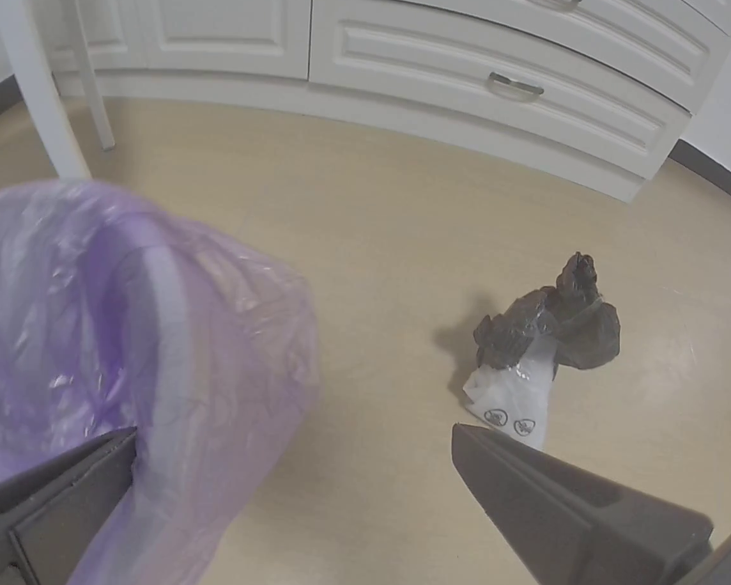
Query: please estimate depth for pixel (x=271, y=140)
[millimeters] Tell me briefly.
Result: From the viewpoint of this photo, pixel (x=271, y=140) is 589 millimeters away.
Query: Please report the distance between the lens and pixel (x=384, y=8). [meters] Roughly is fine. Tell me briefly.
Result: From where the picture was taken, pixel (x=384, y=8) is about 0.47 meters away.
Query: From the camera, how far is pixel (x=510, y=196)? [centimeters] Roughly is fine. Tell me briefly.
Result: In this image, the depth of pixel (x=510, y=196) is roughly 61 centimeters.
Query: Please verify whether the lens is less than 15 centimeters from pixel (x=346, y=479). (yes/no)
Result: no
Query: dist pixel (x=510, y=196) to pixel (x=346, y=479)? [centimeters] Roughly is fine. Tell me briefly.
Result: Pixel (x=510, y=196) and pixel (x=346, y=479) are 56 centimeters apart.
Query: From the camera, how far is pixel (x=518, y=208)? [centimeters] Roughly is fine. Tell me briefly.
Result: From the lens, pixel (x=518, y=208) is about 59 centimeters away.
